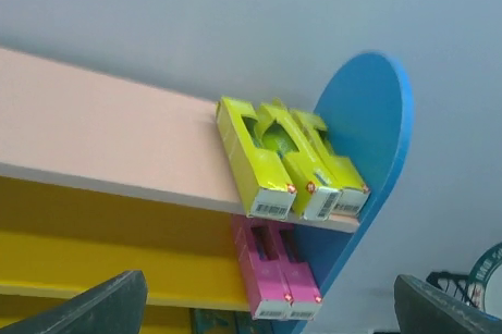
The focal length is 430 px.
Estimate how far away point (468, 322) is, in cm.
9.7
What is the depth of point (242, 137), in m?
0.399
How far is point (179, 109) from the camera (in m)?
0.472
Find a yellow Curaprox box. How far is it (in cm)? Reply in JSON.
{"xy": [265, 184], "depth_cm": 35.0}
